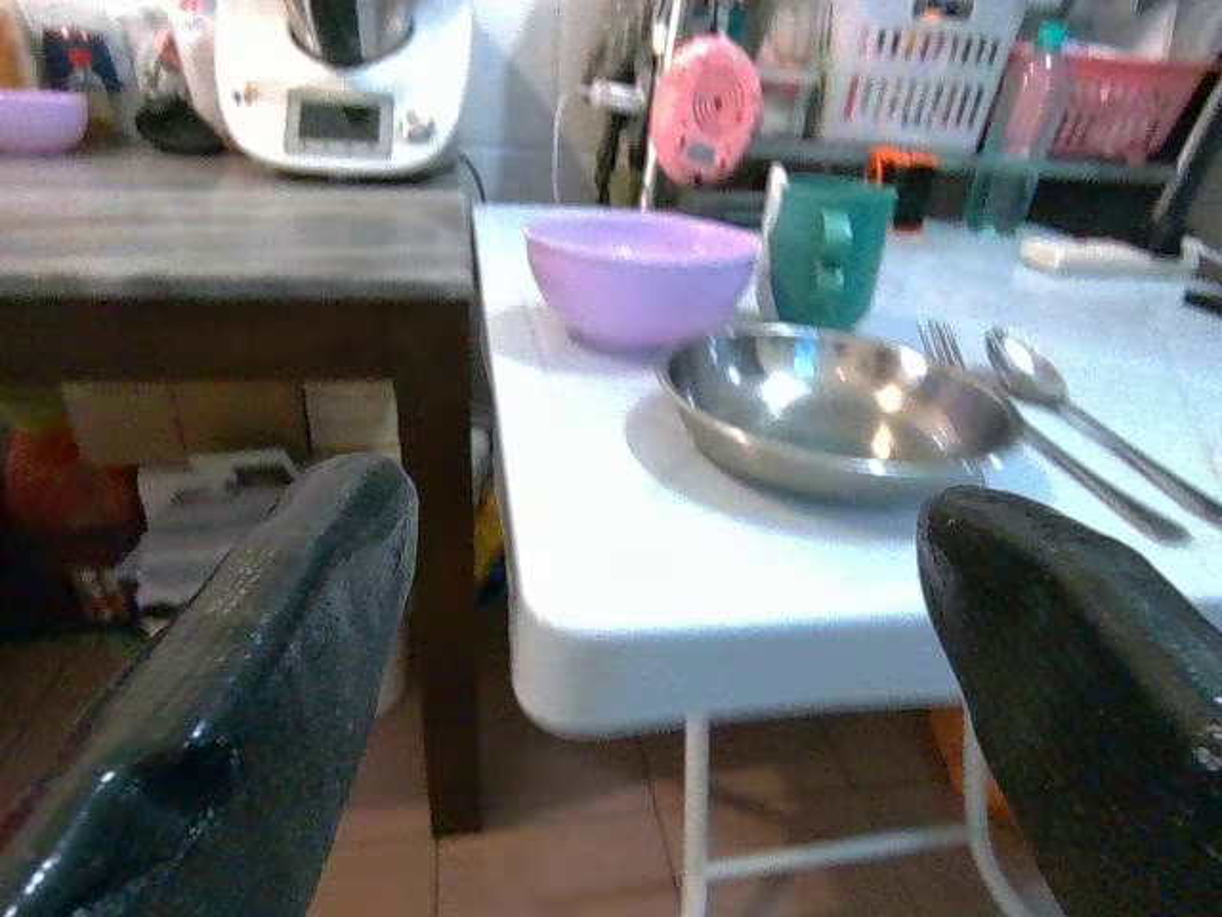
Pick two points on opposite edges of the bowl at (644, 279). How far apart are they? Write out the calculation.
Physical span ≈ 12.0 cm
Opposite edges: (537, 279), (749, 279)
Span in the image = 749 - 537 = 212 px
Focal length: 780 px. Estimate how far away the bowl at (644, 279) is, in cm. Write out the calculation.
Depth = focal length * physical span / span in the image = 780 * 12.0 / 212 = 44.2 cm
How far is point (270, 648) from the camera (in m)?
0.062
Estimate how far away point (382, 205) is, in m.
0.796
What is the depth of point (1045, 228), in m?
1.048
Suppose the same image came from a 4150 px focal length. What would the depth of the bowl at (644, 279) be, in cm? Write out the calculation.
Depth = focal length * physical span / span in the image = 4150 * 12.0 / 212 = 234.9 cm
